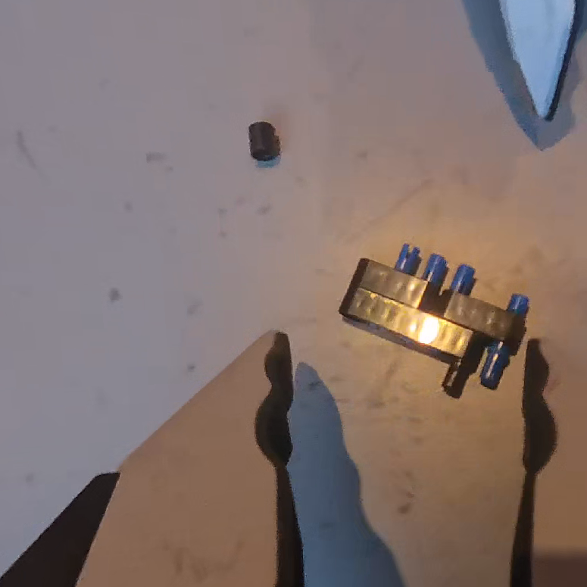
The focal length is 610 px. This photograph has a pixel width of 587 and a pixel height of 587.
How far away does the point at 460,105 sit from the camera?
0.177 meters

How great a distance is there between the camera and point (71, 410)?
18.6cm

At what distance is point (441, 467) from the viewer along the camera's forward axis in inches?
5.87

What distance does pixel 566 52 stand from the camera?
14.6 cm
